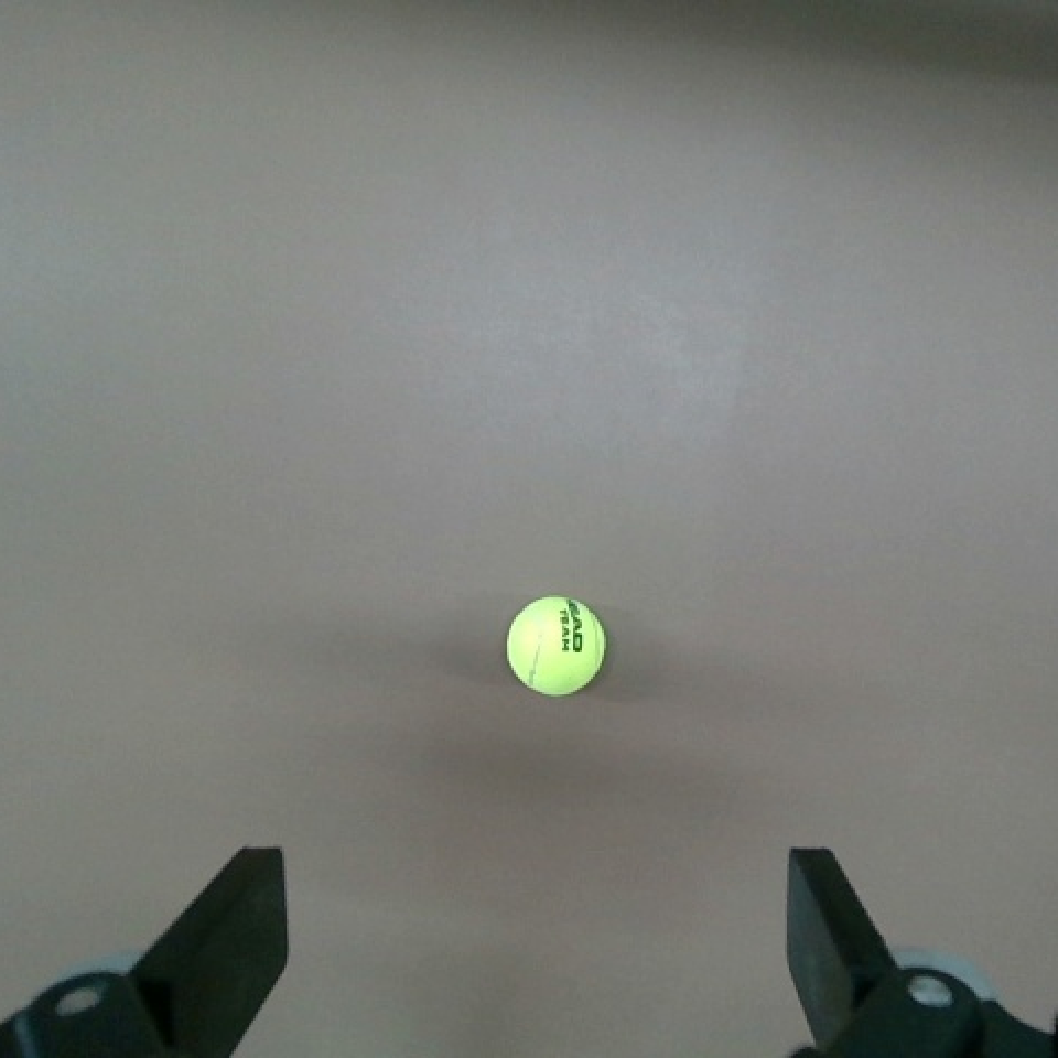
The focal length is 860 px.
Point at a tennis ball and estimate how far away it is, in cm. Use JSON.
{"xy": [558, 644], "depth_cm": 55.2}
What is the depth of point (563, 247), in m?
0.587
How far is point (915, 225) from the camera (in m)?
0.583
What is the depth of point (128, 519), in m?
0.607
